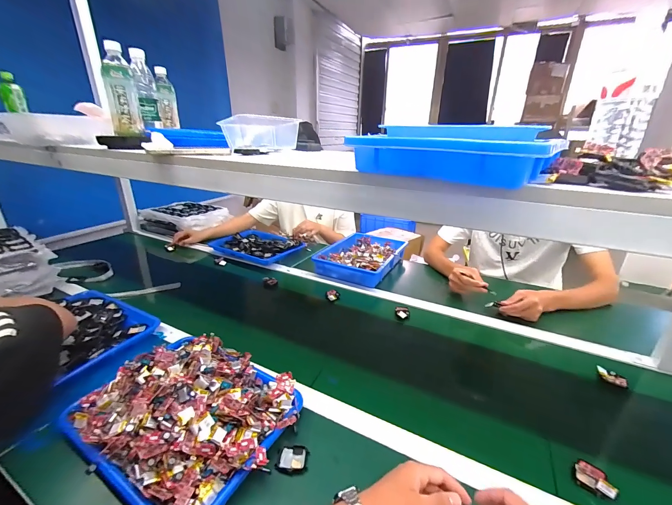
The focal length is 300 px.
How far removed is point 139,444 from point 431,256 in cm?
94.0

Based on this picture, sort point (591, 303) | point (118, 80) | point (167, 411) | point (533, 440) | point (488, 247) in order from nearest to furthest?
point (167, 411), point (533, 440), point (118, 80), point (591, 303), point (488, 247)

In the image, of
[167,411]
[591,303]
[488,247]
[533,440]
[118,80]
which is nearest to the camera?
[167,411]

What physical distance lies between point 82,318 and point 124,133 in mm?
429

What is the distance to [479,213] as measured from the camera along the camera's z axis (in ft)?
1.212

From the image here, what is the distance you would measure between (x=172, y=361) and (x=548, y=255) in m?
1.135

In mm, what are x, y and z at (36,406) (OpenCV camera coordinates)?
(-516, 265, 514)

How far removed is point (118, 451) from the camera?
1.361ft

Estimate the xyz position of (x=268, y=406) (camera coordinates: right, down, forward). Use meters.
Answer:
(-0.115, 0.261, 0.506)

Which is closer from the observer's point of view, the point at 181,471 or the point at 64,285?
the point at 181,471

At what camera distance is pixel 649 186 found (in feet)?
0.922

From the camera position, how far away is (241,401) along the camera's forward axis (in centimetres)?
47.4

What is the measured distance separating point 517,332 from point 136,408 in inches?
31.67

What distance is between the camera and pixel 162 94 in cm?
85.4

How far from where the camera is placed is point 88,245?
1235 millimetres

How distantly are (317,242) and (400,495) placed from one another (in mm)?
1057

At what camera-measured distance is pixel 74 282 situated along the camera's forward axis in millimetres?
933

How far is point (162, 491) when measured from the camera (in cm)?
38.3

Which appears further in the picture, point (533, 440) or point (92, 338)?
point (92, 338)

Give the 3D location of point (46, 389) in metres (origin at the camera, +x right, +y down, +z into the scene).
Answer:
(-0.505, 0.239, 0.521)

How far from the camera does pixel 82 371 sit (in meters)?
0.579

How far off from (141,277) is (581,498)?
1617 millimetres

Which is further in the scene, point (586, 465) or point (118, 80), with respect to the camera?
point (118, 80)
